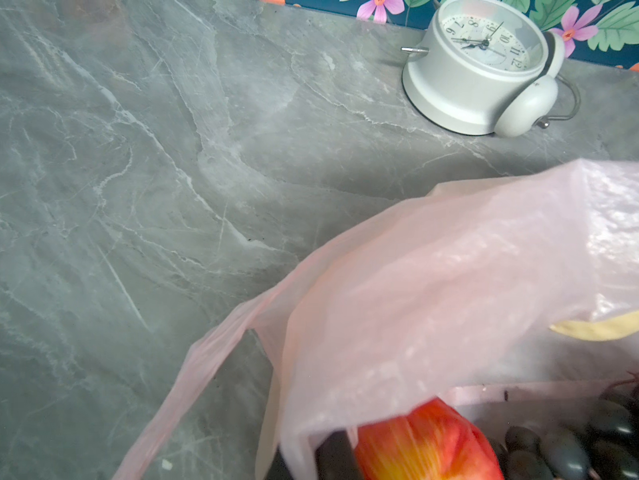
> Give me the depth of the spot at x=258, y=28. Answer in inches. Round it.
~11 inches
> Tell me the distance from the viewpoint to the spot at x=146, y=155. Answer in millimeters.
~208 millimeters
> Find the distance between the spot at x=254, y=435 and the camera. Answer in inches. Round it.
~6 inches
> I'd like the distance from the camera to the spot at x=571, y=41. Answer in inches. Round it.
~14 inches
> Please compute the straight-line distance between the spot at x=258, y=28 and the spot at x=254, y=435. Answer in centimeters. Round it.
~34 centimeters
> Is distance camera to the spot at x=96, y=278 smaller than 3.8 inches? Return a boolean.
false
